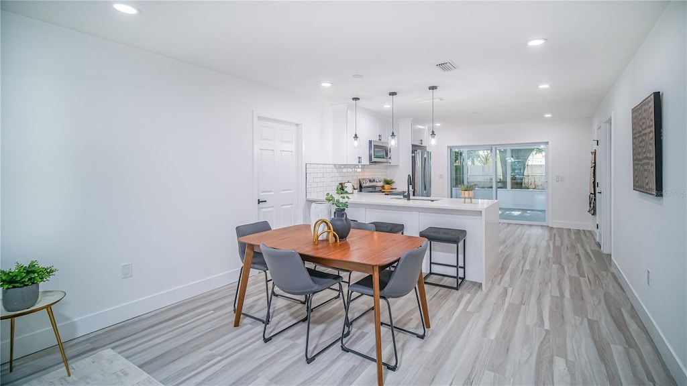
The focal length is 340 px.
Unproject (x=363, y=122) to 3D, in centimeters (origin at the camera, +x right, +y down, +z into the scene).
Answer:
(34, -123, 591)

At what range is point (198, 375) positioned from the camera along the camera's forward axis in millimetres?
2193

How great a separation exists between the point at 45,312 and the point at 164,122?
5.98ft

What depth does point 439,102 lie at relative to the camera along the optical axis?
539 centimetres

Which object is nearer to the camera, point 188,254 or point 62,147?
point 62,147

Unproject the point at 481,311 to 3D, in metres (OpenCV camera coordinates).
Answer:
(1.27, 1.09, 3.12)

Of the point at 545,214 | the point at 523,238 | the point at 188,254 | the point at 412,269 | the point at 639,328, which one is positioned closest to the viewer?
the point at 412,269

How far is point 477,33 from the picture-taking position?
2.73 m

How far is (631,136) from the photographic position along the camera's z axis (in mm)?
3180

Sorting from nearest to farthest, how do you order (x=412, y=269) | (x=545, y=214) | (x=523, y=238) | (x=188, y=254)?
1. (x=412, y=269)
2. (x=188, y=254)
3. (x=523, y=238)
4. (x=545, y=214)

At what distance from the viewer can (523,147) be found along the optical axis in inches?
309

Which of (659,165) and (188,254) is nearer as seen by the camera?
(659,165)

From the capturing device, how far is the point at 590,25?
2.60m

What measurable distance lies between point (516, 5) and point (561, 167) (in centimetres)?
627

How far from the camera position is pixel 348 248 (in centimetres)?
254

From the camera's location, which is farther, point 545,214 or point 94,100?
point 545,214

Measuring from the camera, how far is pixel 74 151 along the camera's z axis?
2.70 meters

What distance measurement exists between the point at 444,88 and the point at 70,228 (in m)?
4.23

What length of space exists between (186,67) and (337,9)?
1937mm

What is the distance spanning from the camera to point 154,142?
3.22 metres

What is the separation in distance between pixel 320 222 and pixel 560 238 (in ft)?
18.2

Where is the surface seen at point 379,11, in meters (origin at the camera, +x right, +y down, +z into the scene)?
(0.25, -1.26, 2.36)

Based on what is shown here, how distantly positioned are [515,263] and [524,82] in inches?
94.2
